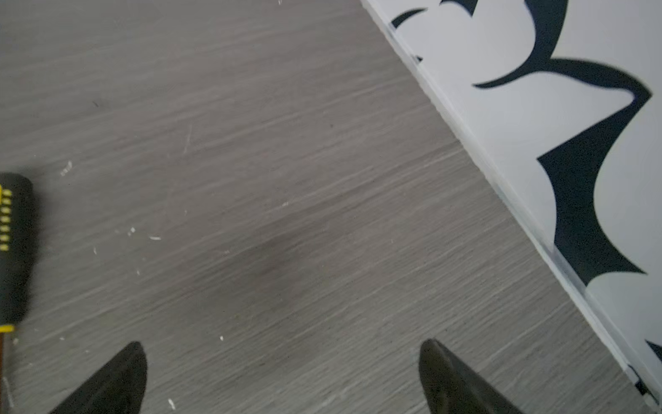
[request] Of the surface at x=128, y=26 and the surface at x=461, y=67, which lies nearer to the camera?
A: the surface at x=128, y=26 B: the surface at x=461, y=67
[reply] A
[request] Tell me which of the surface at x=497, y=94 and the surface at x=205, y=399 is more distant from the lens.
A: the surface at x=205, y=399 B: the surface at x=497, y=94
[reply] B
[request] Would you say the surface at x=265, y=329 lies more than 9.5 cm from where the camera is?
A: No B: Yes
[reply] B
